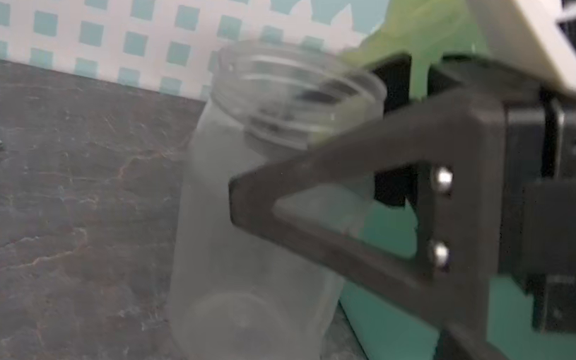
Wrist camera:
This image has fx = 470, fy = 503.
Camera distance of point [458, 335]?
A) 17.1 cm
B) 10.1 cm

B

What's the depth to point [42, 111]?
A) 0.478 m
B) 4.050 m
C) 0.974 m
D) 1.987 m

A

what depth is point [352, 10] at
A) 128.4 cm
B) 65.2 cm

B

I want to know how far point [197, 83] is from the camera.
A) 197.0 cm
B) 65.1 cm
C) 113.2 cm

B

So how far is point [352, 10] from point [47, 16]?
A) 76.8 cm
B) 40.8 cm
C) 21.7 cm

B

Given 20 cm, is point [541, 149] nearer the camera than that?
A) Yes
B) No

A

